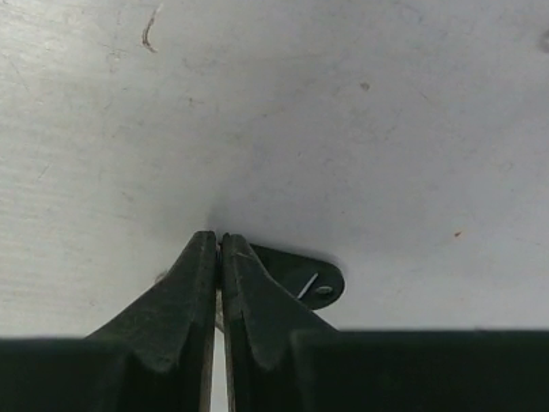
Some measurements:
> Need depth of point (x=336, y=173) from the camera. Round it. Tell me briefly.
It's about 6 in away.
> Give me the range from the camera to point (x=507, y=152). Round it. Tell me briefly.
Estimated at 6 in.
> Point (x=102, y=222) or point (x=394, y=272), farther from camera? Tell me briefly.
Probably point (x=394, y=272).
> Could you estimate how far point (x=26, y=305) is from the camera? Round it. Tell me briefly.
Roughly 6 in.
> What is the depth value of point (x=87, y=161)? Round it. Tell me briefly.
It's roughly 5 in from the lens.
> How far off is point (x=69, y=227) from whoever took this picture? Round it. Tell me briefly.
It's about 6 in away.
